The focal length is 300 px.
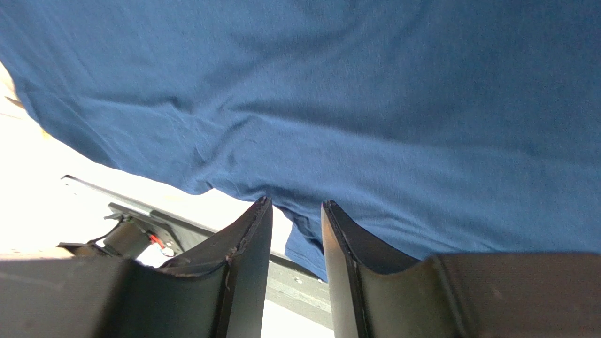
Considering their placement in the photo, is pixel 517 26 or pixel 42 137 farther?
pixel 42 137

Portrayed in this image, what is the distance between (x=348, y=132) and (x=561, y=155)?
98 millimetres

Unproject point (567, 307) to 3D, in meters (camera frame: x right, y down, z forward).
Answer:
(0.027, 0.014, 0.030)

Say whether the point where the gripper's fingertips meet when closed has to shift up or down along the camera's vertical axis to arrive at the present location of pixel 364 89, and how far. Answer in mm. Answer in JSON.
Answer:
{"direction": "up", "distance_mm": 58}

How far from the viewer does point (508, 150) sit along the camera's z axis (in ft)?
0.458

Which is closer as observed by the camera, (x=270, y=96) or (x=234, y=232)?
(x=234, y=232)

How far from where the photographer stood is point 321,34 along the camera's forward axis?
151mm

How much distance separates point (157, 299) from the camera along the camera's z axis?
0.038 m

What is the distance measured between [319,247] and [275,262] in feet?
0.338

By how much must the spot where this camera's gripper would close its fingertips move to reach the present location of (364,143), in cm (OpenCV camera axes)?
(4.0, -3.1, 2.6)

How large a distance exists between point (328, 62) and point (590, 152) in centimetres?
12.0

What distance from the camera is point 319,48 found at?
157mm

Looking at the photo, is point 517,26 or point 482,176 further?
point 482,176

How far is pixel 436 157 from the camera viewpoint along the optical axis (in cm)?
16.0

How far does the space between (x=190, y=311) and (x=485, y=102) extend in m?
0.139

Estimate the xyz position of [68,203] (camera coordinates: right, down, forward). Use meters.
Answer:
(-0.559, 0.088, 0.733)

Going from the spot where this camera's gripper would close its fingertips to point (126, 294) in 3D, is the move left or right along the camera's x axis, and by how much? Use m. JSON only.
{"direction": "left", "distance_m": 0.018}

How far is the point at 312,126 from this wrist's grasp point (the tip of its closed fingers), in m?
0.056

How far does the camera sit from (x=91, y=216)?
0.753 m

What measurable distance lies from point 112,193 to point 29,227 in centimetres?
28.7

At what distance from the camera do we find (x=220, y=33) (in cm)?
18.3

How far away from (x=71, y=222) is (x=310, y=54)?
0.814 metres

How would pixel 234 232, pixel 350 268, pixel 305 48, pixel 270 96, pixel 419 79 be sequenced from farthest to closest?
pixel 270 96, pixel 305 48, pixel 419 79, pixel 234 232, pixel 350 268

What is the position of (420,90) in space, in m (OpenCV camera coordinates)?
(0.059, -0.036, 0.142)

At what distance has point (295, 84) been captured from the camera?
17.6cm

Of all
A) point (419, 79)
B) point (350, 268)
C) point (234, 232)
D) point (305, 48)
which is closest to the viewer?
point (350, 268)

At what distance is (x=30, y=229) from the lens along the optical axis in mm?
670
